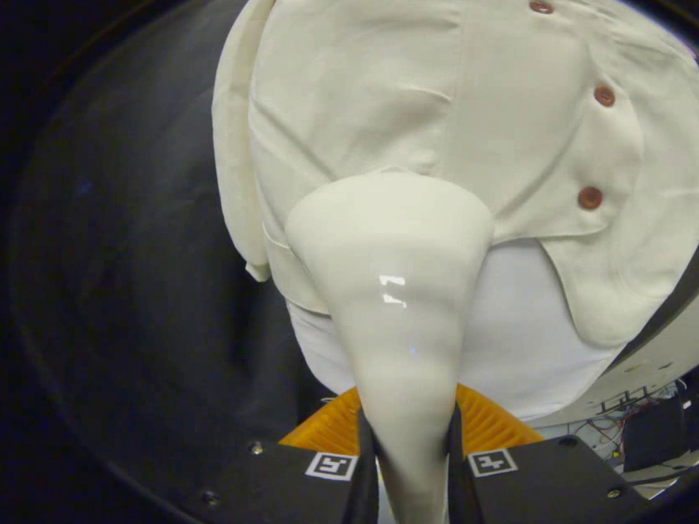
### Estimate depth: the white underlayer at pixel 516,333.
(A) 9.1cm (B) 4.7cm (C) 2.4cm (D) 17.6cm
D

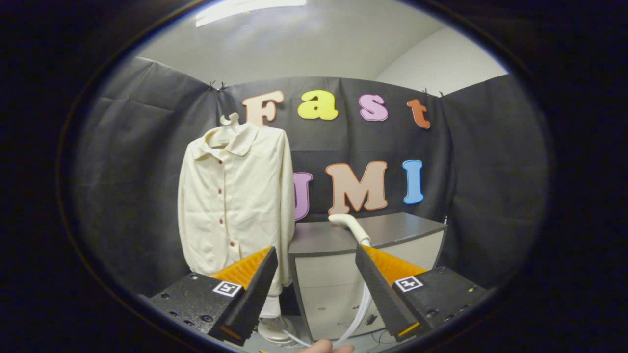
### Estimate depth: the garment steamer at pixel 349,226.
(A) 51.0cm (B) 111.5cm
A

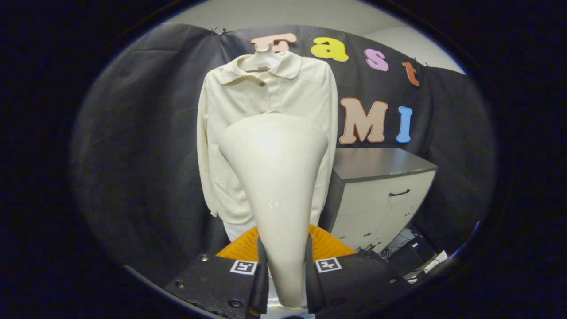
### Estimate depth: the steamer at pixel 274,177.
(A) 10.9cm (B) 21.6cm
A

